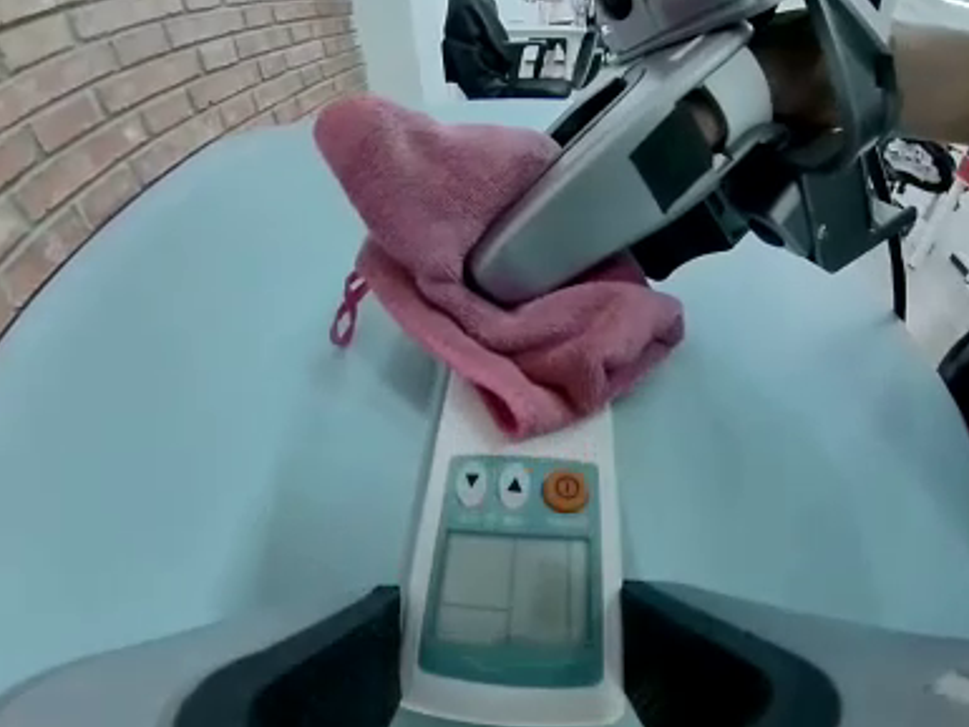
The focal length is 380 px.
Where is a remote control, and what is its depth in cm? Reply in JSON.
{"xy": [509, 524], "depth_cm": 9.7}
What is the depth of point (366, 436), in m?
0.14
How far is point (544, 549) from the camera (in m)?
0.10
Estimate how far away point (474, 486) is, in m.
0.10
